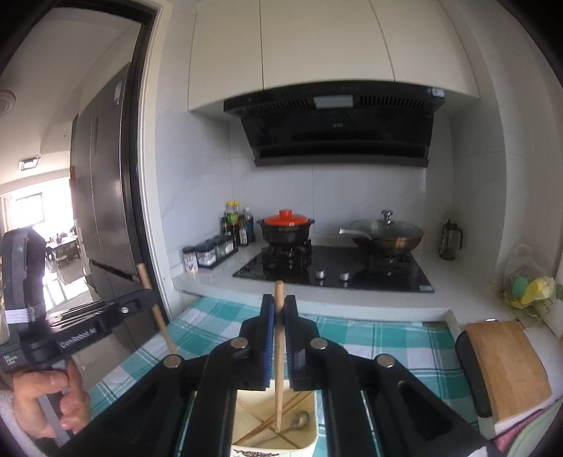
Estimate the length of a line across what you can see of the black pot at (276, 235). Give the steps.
Actual size ≈ 20.0 cm
Opposite edges: (262, 233), (309, 233)
Size in pixels = 309 - 262 = 47 px
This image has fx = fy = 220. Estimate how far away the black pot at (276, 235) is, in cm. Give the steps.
Distance from the camera = focal length · actual size / size in pixels = 220 · 20.0 / 47 = 93.6 cm
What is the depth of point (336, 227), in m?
1.13
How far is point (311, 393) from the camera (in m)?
0.27
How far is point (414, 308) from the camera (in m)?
0.53
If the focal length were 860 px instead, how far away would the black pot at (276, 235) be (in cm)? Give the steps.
Distance from the camera = focal length · actual size / size in pixels = 860 · 20.0 / 47 = 366.0 cm
